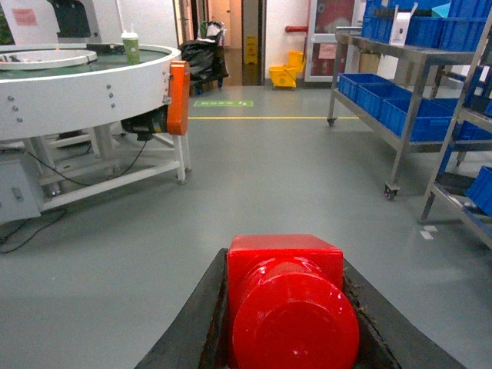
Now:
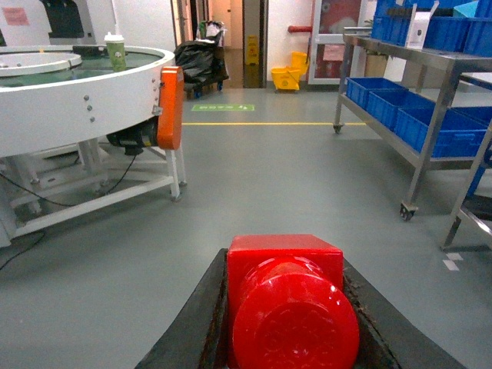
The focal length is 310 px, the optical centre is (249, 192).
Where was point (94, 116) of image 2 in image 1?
[115, 102]
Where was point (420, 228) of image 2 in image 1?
[402, 206]
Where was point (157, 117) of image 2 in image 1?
[166, 106]
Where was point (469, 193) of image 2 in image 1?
[441, 171]
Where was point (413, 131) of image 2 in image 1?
[396, 119]
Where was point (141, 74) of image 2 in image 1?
[153, 67]
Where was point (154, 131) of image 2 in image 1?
[164, 118]
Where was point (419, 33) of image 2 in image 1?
[401, 31]
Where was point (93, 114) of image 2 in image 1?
[114, 100]
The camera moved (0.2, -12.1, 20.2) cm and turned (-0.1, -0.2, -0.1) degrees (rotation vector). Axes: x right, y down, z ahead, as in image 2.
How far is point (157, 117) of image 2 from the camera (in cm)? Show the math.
Same point in image 1: (166, 106)
Lens distortion: small
Without the rotation = (166, 106) rotated by (0.1, 0.2, 0.1) degrees = (167, 105)
Shift in y = 105 - 117 = -12 px
Pixels from centre = 105 - 192 = -87 px
Depth = (focal length * move down - pixels from centre * move ahead) / shift = (310 * (-12.1) - (-87) * 20.2) / (-12) = (-3751 - (-1757.4)) / (-12) = -1993.6 / (-12) = 166.1 cm
